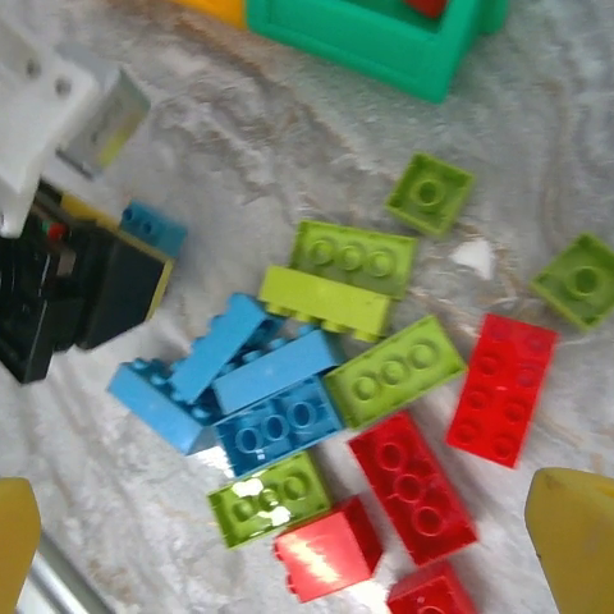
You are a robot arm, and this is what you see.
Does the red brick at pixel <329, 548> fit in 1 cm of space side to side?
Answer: nope
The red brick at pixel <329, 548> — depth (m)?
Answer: 0.230
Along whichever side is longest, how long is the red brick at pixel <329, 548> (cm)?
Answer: 4.8
